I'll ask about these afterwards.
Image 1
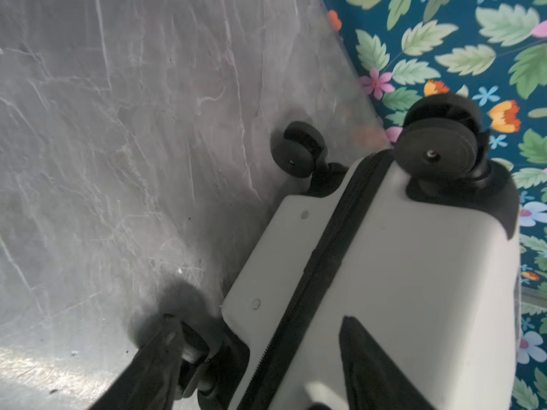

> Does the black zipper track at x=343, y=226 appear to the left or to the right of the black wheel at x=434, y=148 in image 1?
left
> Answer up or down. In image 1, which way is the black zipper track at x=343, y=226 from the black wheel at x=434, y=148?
down
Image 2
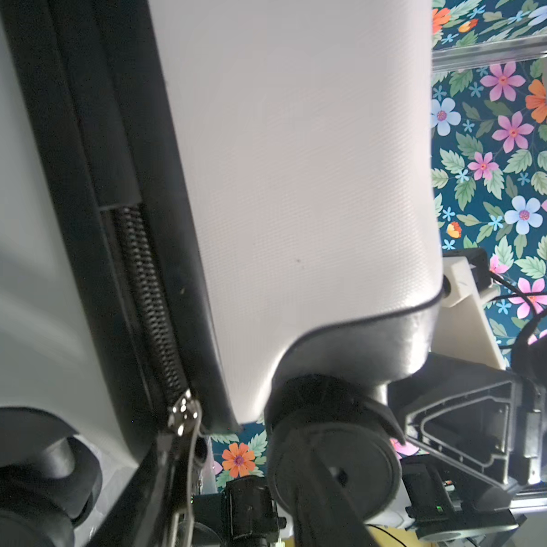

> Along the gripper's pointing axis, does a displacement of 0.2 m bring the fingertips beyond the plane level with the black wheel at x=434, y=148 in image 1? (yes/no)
yes
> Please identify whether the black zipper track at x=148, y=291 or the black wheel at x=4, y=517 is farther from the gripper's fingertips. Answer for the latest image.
the black wheel
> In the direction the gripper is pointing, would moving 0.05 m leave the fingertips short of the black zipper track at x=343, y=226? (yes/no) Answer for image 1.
yes
